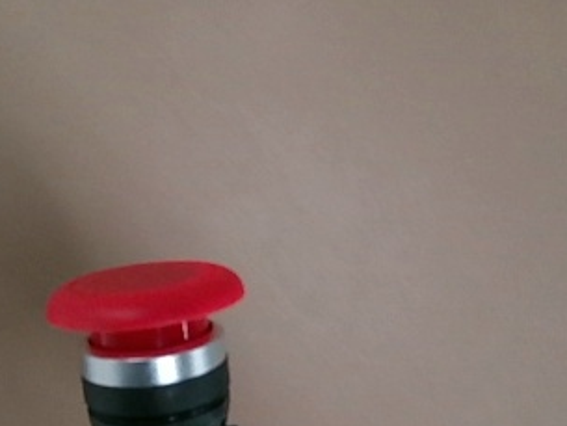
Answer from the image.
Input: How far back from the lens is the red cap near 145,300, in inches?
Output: About 5.3 in
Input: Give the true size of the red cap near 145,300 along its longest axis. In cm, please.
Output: About 3.7 cm
